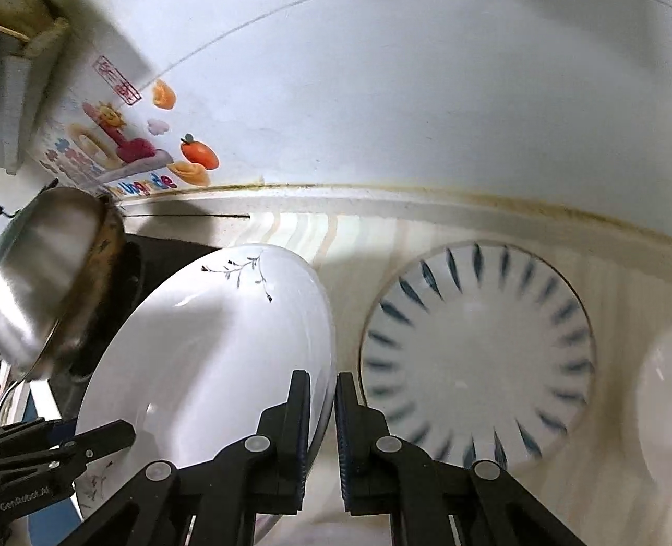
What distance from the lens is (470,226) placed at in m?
0.275

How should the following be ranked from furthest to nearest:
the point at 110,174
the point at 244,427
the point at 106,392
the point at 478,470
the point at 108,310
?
the point at 110,174
the point at 108,310
the point at 106,392
the point at 244,427
the point at 478,470

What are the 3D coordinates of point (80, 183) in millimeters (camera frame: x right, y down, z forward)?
(-663, -252, 618)

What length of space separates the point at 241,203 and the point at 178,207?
0.170 m

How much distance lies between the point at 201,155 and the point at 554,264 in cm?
40.7

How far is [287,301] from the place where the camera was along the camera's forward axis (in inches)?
6.09

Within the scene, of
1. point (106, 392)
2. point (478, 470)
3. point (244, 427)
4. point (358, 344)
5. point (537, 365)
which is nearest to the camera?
point (478, 470)

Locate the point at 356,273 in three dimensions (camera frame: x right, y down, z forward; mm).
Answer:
(19, 0, 309)

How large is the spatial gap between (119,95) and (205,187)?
0.195 meters

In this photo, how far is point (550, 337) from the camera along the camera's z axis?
208 mm

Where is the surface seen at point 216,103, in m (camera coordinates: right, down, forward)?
(-0.114, -0.168, 0.266)

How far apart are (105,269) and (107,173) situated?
34.6 cm

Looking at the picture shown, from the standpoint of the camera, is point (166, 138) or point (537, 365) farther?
point (166, 138)

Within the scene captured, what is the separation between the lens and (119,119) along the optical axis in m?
0.328

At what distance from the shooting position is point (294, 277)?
0.507ft

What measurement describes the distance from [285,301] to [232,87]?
0.212 metres

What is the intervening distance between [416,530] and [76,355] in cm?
40.0

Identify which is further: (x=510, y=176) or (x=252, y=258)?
(x=510, y=176)

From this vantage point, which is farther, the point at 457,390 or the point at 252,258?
the point at 457,390

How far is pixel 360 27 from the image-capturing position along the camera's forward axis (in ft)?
0.521

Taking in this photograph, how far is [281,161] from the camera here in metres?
0.325

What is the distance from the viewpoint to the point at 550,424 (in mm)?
177

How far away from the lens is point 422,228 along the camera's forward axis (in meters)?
0.302
